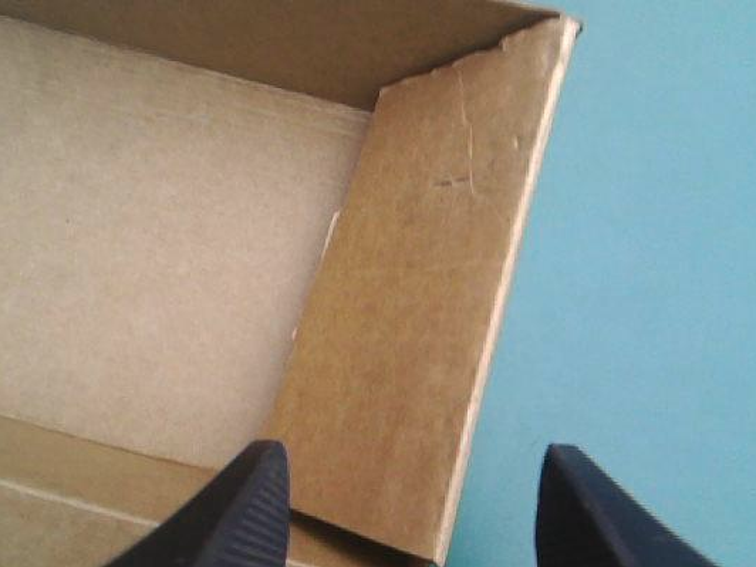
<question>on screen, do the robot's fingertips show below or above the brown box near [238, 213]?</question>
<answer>Below.</answer>
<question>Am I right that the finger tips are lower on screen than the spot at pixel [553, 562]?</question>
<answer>No.</answer>
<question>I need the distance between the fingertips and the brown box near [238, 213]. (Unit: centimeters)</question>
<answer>22.6 cm.</answer>
